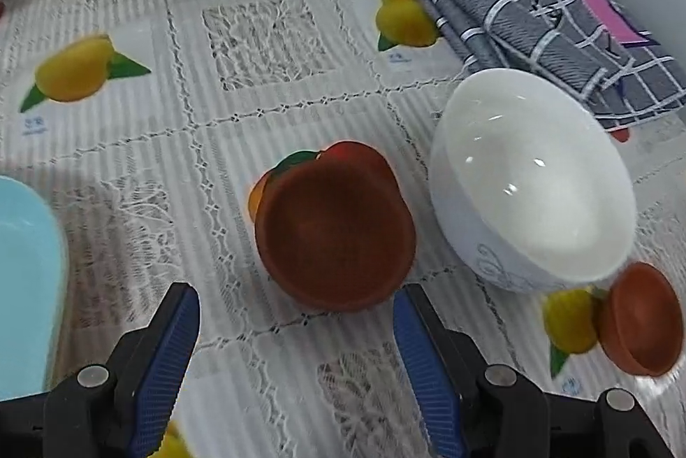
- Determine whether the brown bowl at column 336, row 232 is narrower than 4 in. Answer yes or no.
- yes
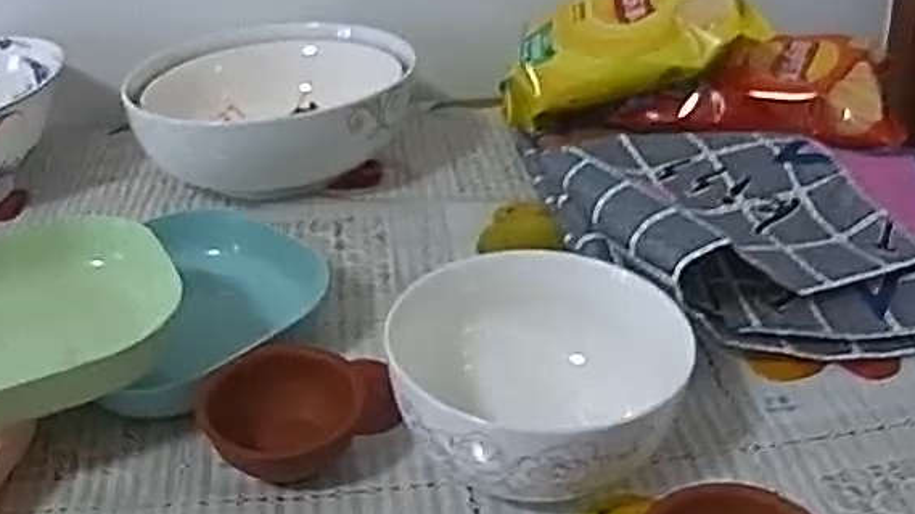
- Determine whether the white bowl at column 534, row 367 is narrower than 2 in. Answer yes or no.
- no
